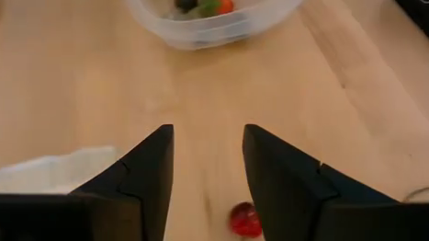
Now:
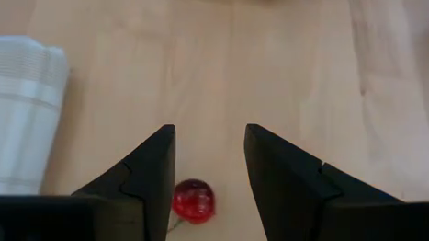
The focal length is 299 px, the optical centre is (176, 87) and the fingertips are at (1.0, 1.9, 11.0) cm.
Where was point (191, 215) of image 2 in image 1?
[248, 230]
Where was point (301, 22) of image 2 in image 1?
[275, 51]
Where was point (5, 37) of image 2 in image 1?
[72, 152]
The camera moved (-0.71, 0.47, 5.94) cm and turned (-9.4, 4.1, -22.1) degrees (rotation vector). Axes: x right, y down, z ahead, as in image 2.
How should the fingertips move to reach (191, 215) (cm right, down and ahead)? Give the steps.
In image 1: (248, 230)
Lens distortion: small
Corrected for the turn = (248, 230) rotated by (9.4, -4.1, 22.1) degrees = (177, 185)
Shift in y = 185 - 215 = -30 px
Pixels from centre = 185 - 87 = 98 px
Depth = (focal length · move down - pixels from centre · move ahead) / shift = (299 · 0.47 - 98 · 5.94) / (-30) = (140.53 - 582.12) / (-30) = -441.59 / (-30) = 14.7 cm
Right of the camera = (x - centre x) · depth / focal length = (191 - 176) · 14.7 / 299 = 0.7 cm
Down from the camera = (y - centre y) · depth / focal length = (215 - 87) · 14.7 / 299 = 6.3 cm
From the fingertips = (right, down, depth) - fingertips = (0.7, 6.3, 14.7) - (1.0, 1.9, 11.0) = (-0.3, 4.4, 3.7) cm
Would closing now pinch that exact spot? no
